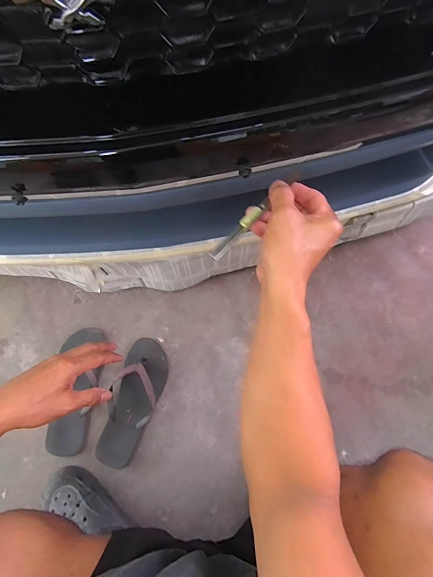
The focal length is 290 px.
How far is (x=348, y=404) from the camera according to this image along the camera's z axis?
2.155ft

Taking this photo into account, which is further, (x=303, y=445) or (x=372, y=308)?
(x=372, y=308)

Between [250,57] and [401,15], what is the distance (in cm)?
14.8

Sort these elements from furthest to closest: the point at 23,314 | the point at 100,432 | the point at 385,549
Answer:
the point at 23,314
the point at 100,432
the point at 385,549

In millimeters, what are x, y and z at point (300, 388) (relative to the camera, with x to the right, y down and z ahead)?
(81, 97, 284)

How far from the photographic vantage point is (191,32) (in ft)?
0.80

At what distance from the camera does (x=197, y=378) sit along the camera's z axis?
26.50 inches

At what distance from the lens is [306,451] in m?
0.27

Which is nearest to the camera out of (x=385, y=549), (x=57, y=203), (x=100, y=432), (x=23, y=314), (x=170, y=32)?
(x=170, y=32)

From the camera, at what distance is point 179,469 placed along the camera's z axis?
0.64 m

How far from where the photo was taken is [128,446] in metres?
0.63

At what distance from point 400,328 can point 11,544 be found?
2.557ft

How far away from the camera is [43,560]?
33.2cm

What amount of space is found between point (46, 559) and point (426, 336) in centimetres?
79.8

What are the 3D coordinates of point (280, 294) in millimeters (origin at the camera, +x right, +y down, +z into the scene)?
(63, 6, 291)

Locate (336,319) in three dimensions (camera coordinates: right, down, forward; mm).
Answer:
(284, 74, 698)

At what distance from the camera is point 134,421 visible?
2.097 ft

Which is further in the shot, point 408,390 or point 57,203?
point 408,390

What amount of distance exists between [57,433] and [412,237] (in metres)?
0.95

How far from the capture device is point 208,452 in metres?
0.65

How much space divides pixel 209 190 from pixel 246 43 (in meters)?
0.15

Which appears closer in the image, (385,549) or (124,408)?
(385,549)

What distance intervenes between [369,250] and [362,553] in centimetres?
62.5
